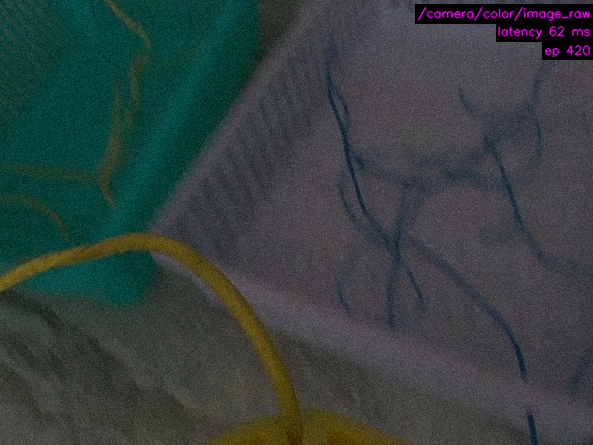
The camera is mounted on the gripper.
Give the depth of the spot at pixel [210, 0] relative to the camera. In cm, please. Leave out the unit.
50.6
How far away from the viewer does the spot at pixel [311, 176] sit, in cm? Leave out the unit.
41.8
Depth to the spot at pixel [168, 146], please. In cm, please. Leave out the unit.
32.8
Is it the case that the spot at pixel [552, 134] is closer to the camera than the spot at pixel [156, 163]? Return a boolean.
False
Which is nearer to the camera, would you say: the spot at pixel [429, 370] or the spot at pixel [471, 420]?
spot at pixel [429, 370]
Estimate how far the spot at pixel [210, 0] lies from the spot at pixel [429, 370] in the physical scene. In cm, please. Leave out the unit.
39.8
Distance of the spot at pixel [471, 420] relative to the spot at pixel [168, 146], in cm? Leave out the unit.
23.1
